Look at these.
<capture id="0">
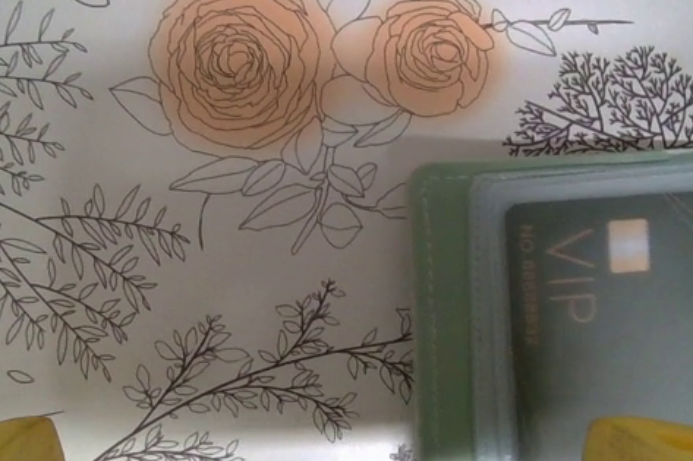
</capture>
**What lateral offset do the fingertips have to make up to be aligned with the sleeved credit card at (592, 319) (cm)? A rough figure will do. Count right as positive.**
5

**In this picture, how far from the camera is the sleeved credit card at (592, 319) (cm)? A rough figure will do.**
12

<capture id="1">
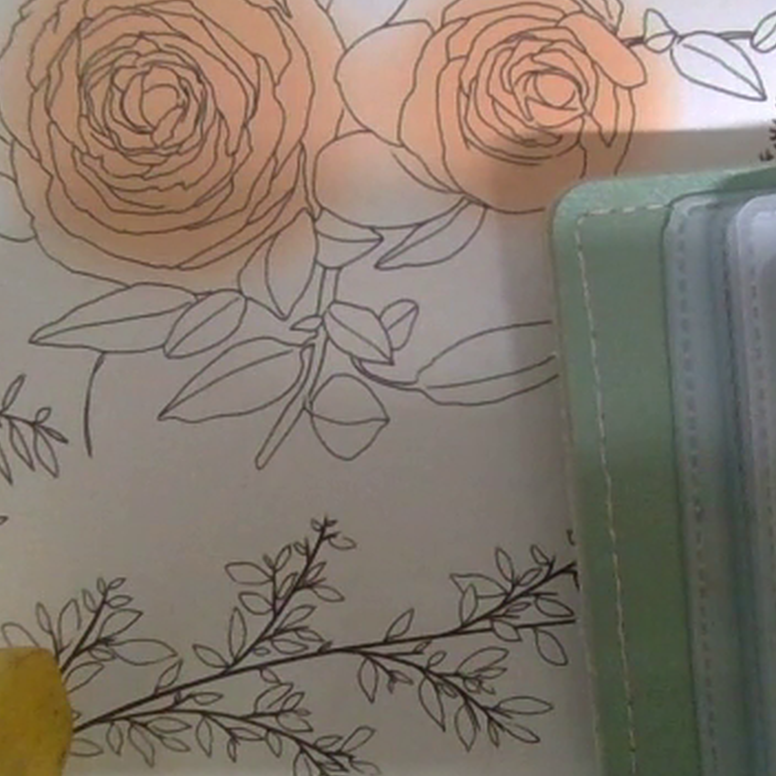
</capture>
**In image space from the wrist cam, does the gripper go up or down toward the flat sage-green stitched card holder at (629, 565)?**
up

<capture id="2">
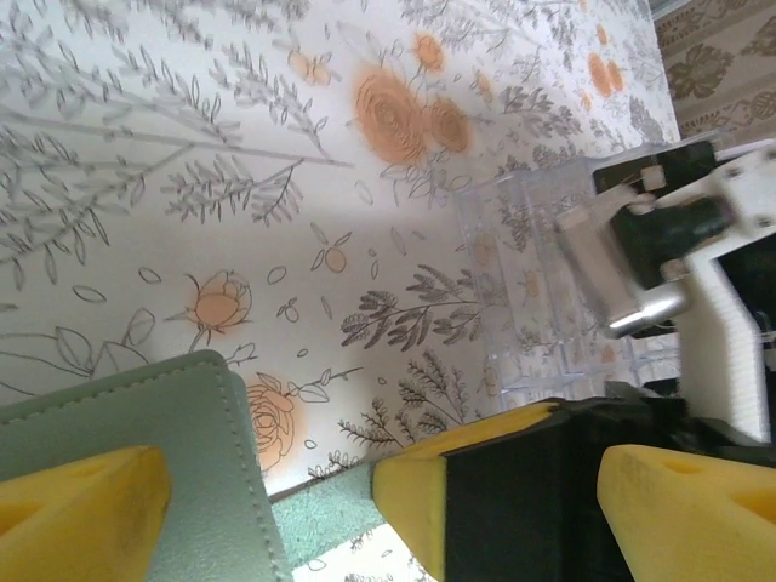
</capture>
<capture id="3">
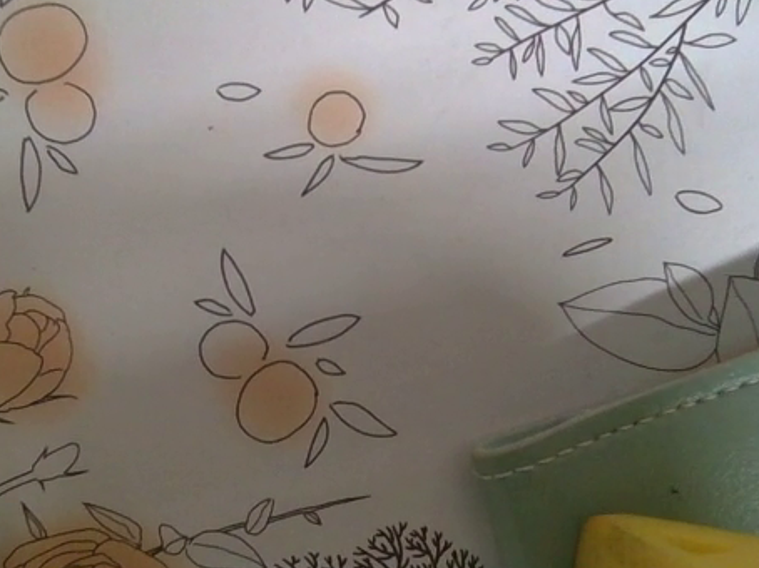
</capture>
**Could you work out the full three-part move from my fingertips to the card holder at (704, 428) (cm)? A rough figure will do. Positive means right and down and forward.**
6, -2, 0

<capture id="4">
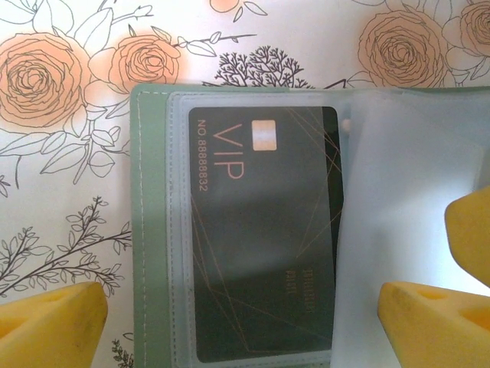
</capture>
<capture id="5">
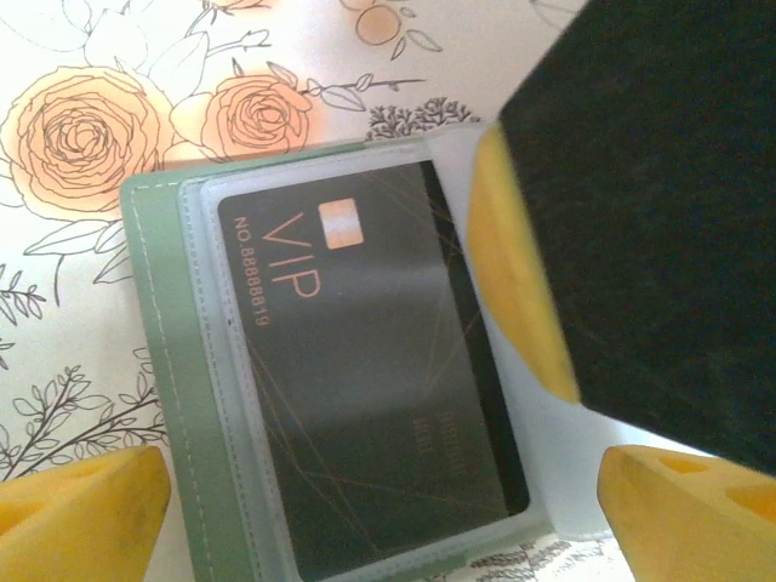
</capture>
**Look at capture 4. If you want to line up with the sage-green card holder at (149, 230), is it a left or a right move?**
left

